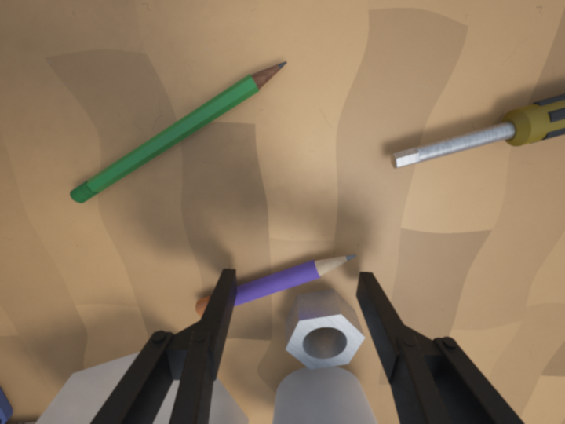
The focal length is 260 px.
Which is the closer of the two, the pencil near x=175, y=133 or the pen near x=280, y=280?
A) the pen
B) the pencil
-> B
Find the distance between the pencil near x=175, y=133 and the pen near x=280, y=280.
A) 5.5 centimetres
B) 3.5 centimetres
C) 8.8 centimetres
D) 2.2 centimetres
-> C
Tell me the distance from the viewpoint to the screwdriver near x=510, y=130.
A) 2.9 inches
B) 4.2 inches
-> B
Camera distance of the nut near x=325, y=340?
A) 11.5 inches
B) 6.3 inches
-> B
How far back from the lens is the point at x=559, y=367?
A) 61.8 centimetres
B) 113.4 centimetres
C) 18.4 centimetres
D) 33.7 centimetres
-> C
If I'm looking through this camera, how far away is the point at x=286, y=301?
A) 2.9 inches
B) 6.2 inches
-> B
